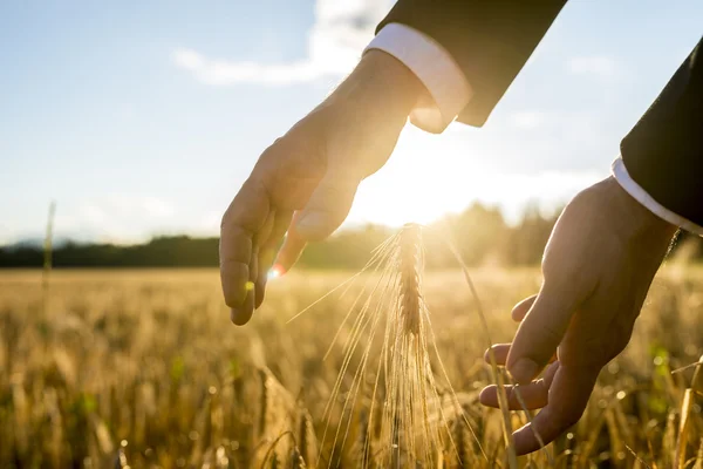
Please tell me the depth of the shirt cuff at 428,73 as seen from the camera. 63 cm
